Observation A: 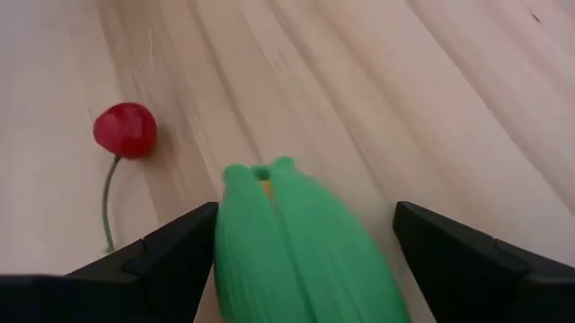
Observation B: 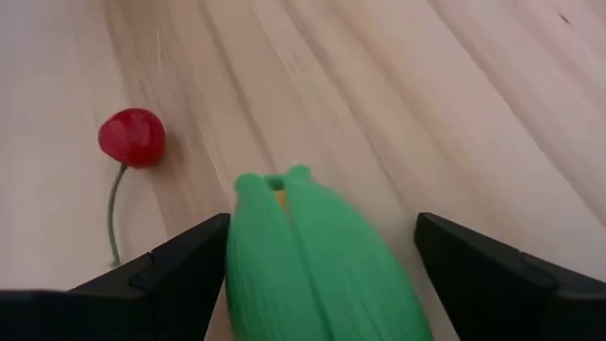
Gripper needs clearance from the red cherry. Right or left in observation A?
right
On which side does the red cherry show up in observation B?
left
